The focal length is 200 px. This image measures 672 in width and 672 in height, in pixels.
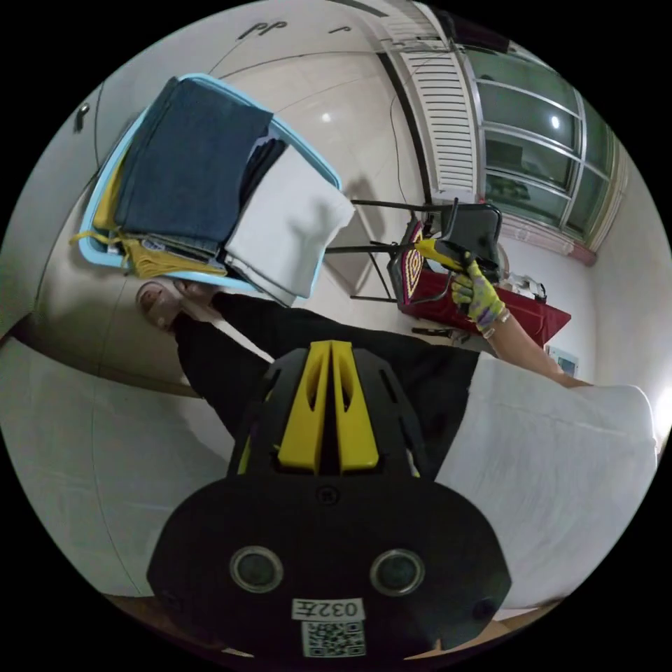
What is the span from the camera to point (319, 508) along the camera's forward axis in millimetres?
43

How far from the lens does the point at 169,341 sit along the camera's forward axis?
1.861ft

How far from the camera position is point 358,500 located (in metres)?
0.045

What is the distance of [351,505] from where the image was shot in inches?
1.74

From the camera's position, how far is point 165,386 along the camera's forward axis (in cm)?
57.0
